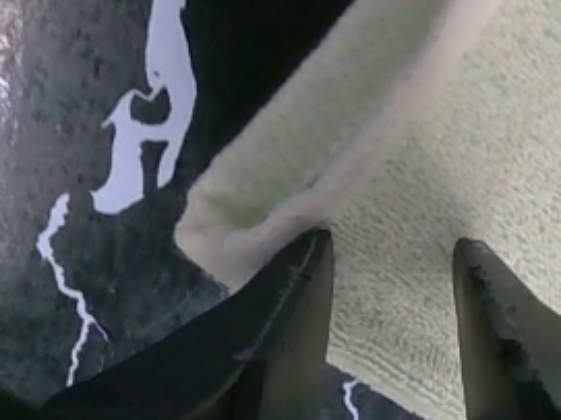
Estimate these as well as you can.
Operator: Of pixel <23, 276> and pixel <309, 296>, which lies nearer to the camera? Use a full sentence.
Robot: Measured from the camera, the closer of pixel <23, 276> and pixel <309, 296> is pixel <309, 296>.
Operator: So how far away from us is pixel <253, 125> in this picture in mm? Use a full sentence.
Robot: The estimated depth of pixel <253, 125> from the camera is 143mm.
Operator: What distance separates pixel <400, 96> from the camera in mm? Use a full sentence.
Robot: From the lens, pixel <400, 96> is about 139mm away.
